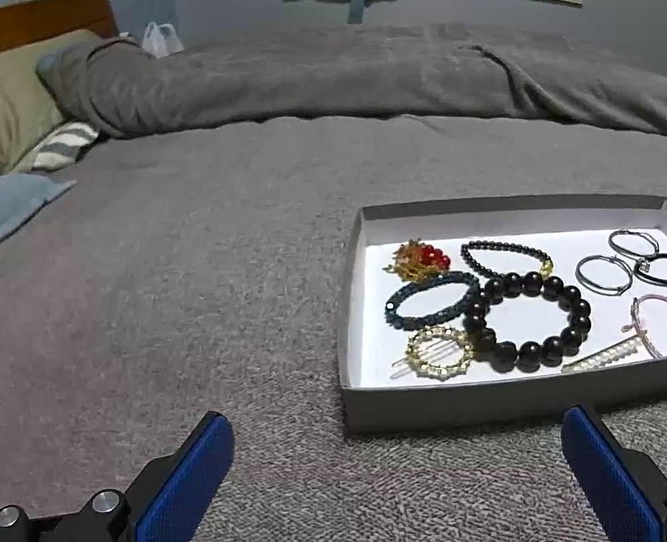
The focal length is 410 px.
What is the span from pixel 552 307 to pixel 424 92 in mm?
537

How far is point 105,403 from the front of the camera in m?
0.229

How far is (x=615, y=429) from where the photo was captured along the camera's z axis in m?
0.156

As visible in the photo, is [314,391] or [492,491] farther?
[314,391]

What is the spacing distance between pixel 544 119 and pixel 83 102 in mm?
1025

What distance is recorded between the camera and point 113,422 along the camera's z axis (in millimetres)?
215

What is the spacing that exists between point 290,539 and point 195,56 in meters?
1.245

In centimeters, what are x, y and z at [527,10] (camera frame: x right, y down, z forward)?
(97.3, -144.2, 171.1)

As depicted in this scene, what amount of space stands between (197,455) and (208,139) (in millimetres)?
693

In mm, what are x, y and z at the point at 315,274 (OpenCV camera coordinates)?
(-14, 2, 316)

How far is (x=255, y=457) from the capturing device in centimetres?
18.9

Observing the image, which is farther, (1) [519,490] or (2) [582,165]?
(2) [582,165]

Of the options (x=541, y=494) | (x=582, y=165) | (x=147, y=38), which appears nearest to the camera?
(x=541, y=494)

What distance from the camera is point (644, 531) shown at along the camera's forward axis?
0.160ft

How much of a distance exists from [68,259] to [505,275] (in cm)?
45.2

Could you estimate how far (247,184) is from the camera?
1.603 ft

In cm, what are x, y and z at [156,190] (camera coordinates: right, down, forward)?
(-24.8, -11.2, 52.6)

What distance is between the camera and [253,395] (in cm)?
22.3

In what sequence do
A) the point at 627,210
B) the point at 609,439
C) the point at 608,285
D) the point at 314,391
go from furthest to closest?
the point at 627,210 > the point at 608,285 > the point at 314,391 > the point at 609,439

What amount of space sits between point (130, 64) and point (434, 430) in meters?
1.123

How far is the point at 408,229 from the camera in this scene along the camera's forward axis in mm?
331

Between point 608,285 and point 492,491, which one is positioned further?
point 608,285

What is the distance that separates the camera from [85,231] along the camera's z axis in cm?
46.0
